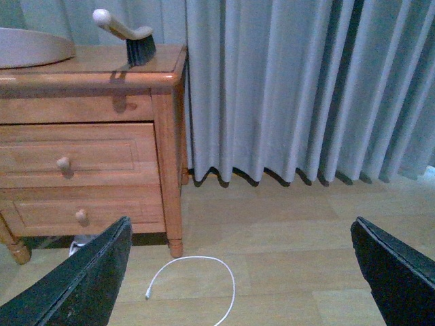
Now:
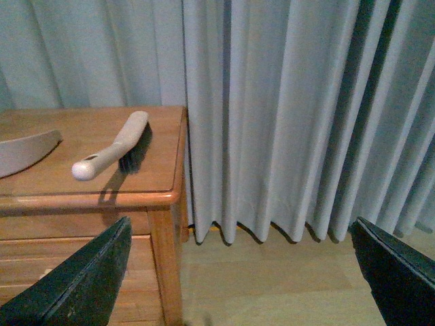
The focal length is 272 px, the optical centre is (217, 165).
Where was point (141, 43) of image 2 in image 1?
hidden
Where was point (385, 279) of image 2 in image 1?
on the gripper
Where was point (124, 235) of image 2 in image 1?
on the gripper
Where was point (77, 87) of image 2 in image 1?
hidden
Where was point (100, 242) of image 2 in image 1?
on the gripper
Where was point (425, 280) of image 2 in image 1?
on the gripper
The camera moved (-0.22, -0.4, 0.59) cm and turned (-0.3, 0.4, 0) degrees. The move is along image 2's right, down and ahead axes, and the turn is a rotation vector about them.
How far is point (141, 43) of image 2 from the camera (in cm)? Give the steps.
Match in image 1: hidden, so can't triangulate
Depth: about 68.1 cm
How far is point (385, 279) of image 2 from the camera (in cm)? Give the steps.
Match in image 1: it moves with the camera, so can't triangulate
Depth: about 8.3 cm
